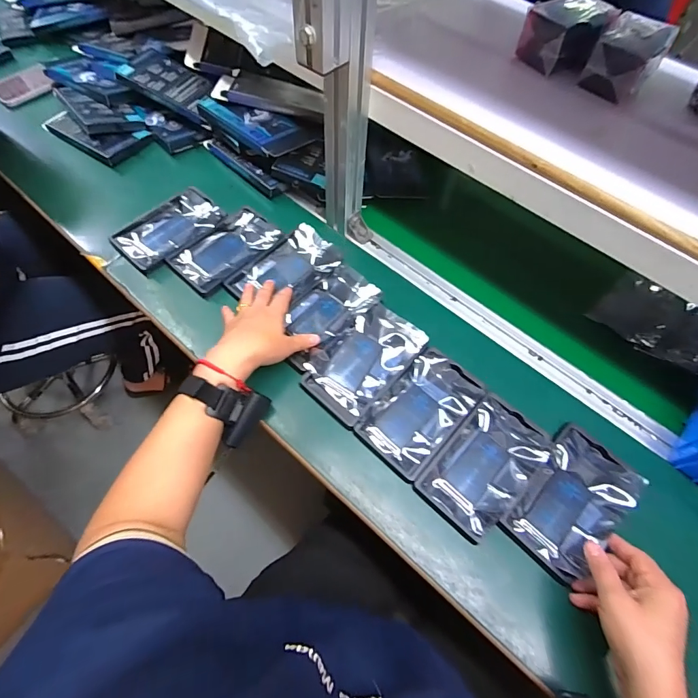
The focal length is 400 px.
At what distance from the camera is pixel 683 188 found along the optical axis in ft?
1.329

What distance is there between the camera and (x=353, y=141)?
1.685 feet

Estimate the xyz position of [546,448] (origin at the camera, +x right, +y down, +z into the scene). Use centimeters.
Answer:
(23.1, 11.7, 46.8)

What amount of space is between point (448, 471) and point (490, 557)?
0.095m

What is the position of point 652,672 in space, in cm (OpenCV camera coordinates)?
(24.6, 26.2, 32.4)

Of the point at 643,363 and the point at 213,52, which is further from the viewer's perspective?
the point at 213,52

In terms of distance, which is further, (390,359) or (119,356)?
(119,356)

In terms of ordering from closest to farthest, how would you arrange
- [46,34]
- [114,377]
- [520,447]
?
[520,447] < [46,34] < [114,377]

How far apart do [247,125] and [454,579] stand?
689mm

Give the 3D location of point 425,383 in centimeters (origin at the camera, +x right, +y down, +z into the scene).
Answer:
(9.9, 4.4, 51.6)

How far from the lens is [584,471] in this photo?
0.479 meters

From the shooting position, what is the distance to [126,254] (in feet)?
1.895

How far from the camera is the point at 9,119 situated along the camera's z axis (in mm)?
735

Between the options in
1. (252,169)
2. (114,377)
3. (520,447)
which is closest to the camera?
(520,447)

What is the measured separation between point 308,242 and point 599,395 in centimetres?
46.4

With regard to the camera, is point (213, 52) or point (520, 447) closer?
point (520, 447)

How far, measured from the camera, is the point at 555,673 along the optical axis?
15.35 inches

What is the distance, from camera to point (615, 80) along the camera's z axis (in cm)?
43.8

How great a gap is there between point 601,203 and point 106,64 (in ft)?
2.852

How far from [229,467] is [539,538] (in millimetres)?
884

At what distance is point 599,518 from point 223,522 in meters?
0.973

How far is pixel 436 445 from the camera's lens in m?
0.479

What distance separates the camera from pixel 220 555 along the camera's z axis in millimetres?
1094
